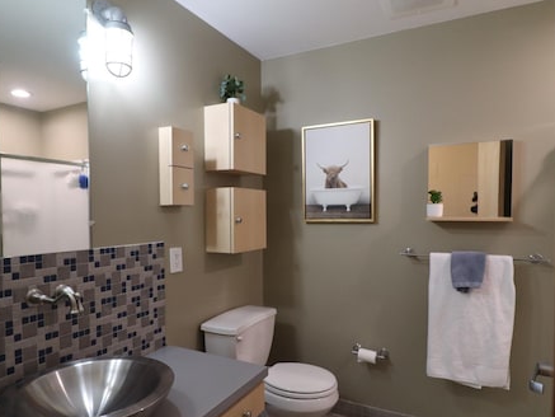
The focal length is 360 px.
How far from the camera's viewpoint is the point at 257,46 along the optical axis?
2517 millimetres

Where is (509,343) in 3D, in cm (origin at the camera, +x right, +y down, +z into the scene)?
(127, 74, 194)

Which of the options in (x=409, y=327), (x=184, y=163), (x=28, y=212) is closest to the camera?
(x=28, y=212)

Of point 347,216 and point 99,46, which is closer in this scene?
point 99,46

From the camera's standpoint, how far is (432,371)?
2066 millimetres

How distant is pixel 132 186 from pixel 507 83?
209cm

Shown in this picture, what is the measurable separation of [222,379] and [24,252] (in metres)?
0.85

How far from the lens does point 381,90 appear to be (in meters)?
2.37

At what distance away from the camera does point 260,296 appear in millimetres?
2678

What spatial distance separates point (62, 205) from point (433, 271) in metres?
1.95

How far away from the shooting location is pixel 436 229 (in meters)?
2.20

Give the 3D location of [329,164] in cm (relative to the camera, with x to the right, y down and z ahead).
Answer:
(35, -29, 249)

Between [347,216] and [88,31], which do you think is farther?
[347,216]

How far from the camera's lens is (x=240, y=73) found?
2.50 metres

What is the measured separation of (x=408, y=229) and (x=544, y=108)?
0.95 metres

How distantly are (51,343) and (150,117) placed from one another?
42.5 inches

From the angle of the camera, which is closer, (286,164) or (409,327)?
(409,327)

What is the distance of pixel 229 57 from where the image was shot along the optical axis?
7.81 ft

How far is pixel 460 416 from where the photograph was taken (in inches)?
83.6

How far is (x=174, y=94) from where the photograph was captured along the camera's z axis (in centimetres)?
192

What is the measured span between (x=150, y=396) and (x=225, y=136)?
1.45 m

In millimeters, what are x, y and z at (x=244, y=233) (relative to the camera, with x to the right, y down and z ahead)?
(-202, 154, 2148)

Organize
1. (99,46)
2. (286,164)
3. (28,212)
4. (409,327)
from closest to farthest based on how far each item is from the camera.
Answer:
(28,212), (99,46), (409,327), (286,164)
